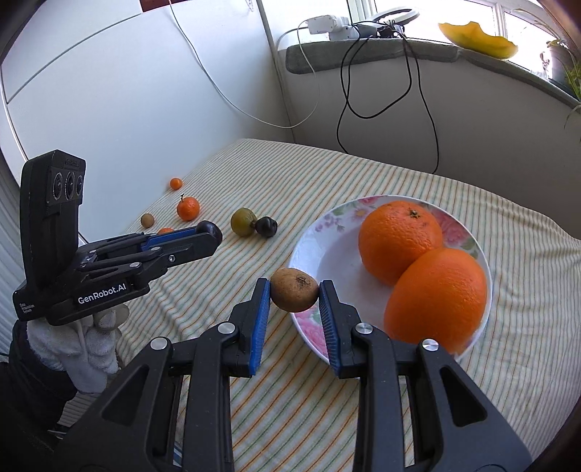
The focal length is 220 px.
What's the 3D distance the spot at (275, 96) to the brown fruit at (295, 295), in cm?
60.1 cm
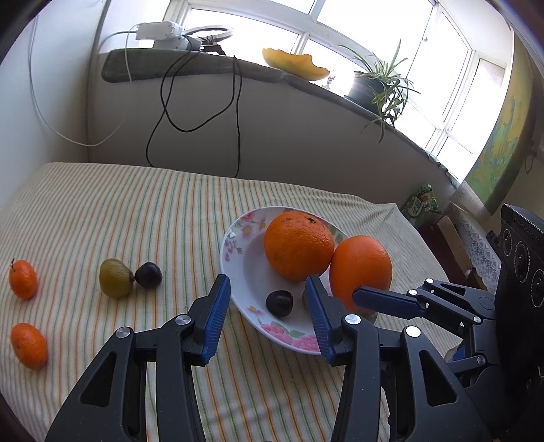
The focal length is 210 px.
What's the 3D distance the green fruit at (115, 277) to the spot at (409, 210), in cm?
100.9 cm
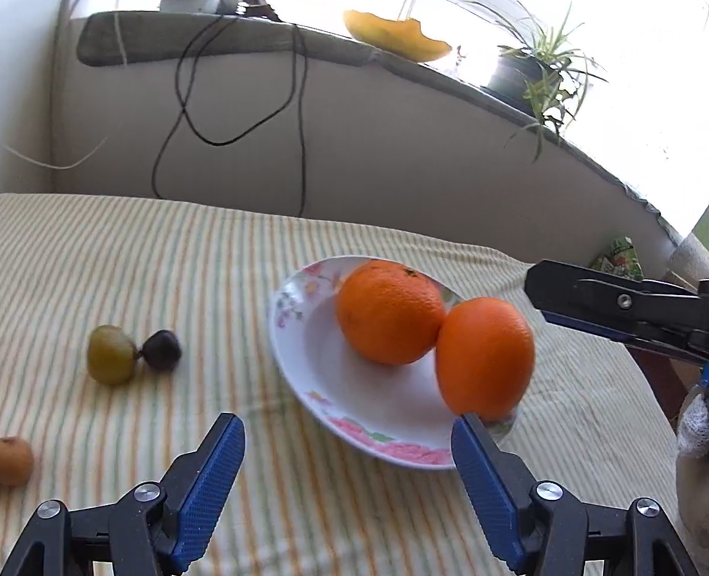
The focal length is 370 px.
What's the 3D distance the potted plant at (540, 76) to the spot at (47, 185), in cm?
80.0 cm
